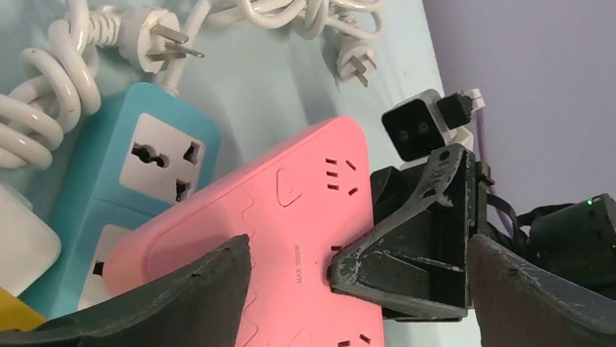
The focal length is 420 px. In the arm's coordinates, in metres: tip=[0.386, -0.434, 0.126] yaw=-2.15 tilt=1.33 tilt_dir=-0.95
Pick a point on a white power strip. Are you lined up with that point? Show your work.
White power strip: pixel (1, 239)
Spot straight below the gripper: (286, 253)
Gap right in the image ≈ -0.078 m
Gap up in the image ≈ 0.000 m
Image right, in the arm's axes = (cos(yaw), sin(yaw)) = (cos(-2.15), sin(-2.15)) = (-0.547, -0.837)
Image up, in the arm's axes = (-sin(yaw), cos(yaw)) = (0.837, -0.547)
Move = gap right × image right + gap up × image up = -0.078 × (-0.547, -0.837) + 0.000 × (0.837, -0.547) = (0.043, 0.065) m
Goal = tip + move = (0.386, -0.434) + (0.043, 0.065) = (0.429, -0.369) m
Length of the move = √(0.043² + 0.065²) = 0.078 m
Lined up (within 0.02 m)? 0.078 ≥ 0.02, so no
